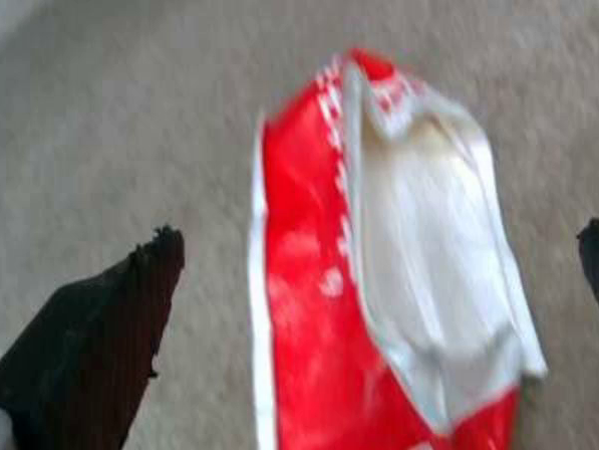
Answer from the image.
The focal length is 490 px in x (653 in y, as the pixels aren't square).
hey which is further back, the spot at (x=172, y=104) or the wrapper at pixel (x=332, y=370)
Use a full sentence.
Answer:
In terms of distance to the camera, between the spot at (x=172, y=104) and the wrapper at pixel (x=332, y=370) the larger belongs to the spot at (x=172, y=104).
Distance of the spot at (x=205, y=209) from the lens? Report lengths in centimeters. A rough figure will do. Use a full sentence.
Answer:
Seen from the camera, the spot at (x=205, y=209) lies at a depth of 21 cm.
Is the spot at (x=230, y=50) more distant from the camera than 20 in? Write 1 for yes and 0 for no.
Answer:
0
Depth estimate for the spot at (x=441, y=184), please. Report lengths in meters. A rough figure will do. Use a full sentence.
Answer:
The camera is separated from the spot at (x=441, y=184) by 0.17 m.
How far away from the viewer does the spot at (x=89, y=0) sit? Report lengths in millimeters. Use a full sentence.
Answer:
The spot at (x=89, y=0) is at a depth of 325 mm.
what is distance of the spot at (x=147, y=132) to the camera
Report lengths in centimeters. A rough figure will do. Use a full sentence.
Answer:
The depth of the spot at (x=147, y=132) is 25 cm.
